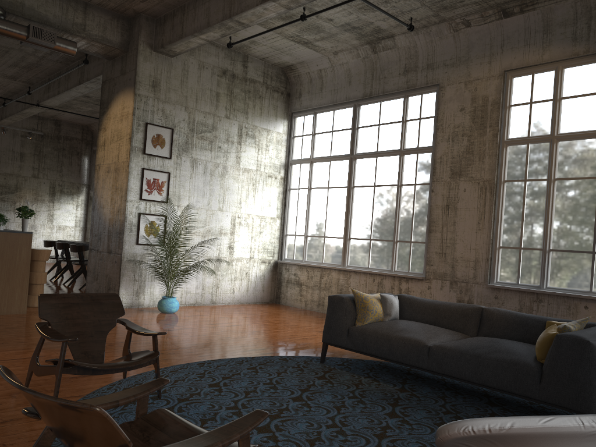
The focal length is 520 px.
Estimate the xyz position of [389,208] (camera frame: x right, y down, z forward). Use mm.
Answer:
(1716, -590, 9659)

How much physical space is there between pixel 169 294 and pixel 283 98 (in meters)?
5.21

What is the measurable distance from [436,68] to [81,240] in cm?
1539

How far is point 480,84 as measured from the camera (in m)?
8.40

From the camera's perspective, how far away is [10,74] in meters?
13.5

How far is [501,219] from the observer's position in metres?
8.08

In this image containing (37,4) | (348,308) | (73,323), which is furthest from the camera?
(37,4)

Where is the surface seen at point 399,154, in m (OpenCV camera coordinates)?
(1.88, -1.58, 9.55)

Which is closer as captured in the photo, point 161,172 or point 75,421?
point 75,421

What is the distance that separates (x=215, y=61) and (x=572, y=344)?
337 inches

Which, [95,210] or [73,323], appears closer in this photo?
[73,323]

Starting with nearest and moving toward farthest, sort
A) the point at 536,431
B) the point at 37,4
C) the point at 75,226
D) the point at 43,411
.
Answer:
1. the point at 536,431
2. the point at 43,411
3. the point at 37,4
4. the point at 75,226

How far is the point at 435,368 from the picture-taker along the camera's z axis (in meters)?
4.94

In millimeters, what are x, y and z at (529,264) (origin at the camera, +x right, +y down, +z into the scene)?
(3476, 365, 7731)

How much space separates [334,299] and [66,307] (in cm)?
285

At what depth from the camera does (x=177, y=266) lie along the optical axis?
9020mm

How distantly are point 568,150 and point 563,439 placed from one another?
7073mm

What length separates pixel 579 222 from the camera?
727 cm

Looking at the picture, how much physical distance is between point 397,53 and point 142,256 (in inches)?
237

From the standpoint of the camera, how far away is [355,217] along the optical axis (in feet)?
33.6

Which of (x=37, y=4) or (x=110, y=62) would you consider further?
(x=110, y=62)

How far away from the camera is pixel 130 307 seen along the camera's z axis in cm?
932

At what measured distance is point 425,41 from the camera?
910 cm
